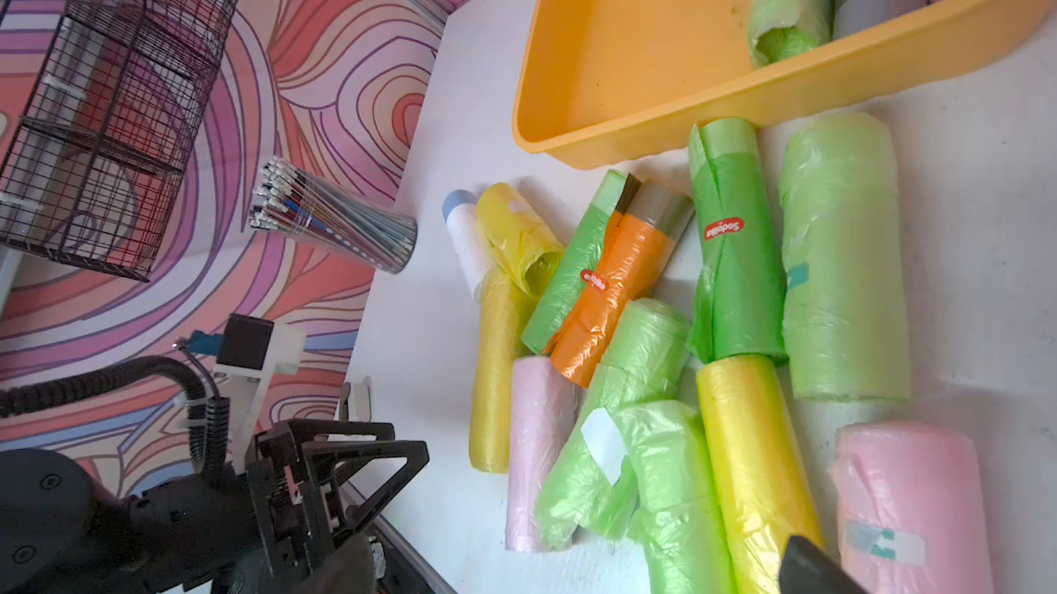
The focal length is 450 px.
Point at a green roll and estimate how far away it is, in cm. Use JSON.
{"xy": [841, 247], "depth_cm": 22.2}
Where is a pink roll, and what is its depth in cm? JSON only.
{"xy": [904, 468], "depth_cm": 18.6}
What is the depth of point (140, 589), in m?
0.254
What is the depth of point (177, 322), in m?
0.606
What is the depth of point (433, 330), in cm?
55.7
